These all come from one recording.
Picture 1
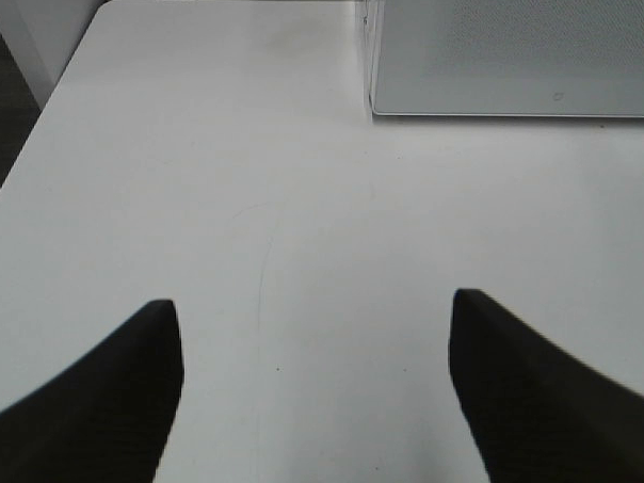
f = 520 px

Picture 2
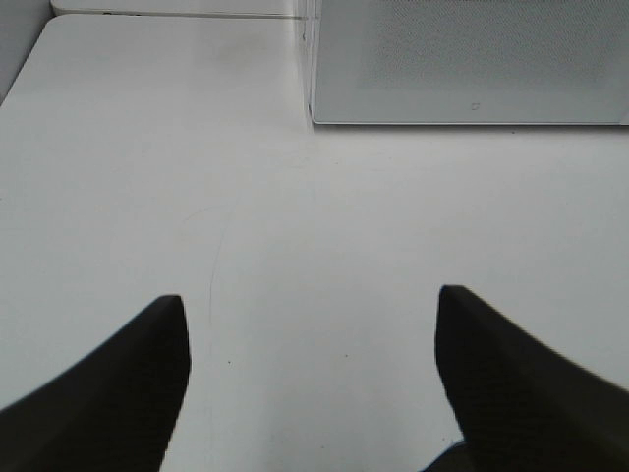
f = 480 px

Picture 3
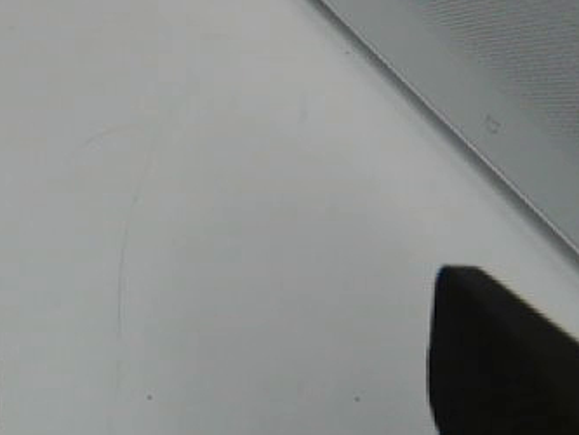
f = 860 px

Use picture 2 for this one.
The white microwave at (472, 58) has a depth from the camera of 0.47 metres.
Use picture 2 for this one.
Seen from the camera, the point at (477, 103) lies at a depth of 0.51 metres.
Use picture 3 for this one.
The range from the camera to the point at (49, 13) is 0.51 metres.
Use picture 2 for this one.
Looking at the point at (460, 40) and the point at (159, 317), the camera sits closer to the point at (159, 317).
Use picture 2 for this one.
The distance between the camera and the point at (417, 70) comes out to 0.48 metres.
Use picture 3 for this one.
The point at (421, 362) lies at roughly 0.40 metres from the camera.
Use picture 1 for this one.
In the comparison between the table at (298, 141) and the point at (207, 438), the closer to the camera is the point at (207, 438).
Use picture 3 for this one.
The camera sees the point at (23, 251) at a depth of 0.42 metres.
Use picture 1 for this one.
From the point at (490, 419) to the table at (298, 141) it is 0.44 metres.
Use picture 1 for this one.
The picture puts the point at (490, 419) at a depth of 0.10 metres.
